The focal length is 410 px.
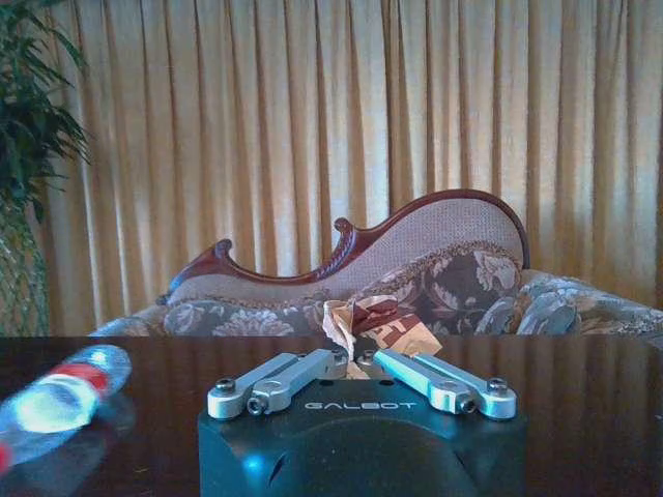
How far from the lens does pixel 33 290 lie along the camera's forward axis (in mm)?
1921

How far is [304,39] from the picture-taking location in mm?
2299

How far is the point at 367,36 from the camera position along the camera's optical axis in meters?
2.257

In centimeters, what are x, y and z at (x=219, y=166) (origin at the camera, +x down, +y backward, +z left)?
(-50.5, -242.2, 64.5)

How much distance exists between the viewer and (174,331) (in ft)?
5.325

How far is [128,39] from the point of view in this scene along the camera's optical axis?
239.0cm

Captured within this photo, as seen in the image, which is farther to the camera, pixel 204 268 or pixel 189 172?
pixel 189 172

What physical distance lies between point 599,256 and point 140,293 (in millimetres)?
2767

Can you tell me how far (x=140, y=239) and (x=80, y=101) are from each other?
90.9 centimetres

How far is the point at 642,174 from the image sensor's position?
222.2 cm

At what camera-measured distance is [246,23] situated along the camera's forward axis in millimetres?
2320

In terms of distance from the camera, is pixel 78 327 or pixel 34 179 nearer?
pixel 34 179

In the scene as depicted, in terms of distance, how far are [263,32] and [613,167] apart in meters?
2.124

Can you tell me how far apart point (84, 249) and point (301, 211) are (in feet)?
4.636

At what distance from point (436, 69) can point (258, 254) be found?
148.4cm

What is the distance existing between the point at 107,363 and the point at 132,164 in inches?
91.07

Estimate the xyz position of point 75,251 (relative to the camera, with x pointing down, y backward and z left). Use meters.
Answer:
(0.005, -2.555, 1.602)

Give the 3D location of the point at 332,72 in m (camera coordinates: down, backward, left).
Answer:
(-1.014, -2.304, -0.029)

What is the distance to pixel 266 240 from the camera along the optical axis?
246.7 cm

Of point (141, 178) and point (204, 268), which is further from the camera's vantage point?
point (141, 178)

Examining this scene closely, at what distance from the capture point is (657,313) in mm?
976
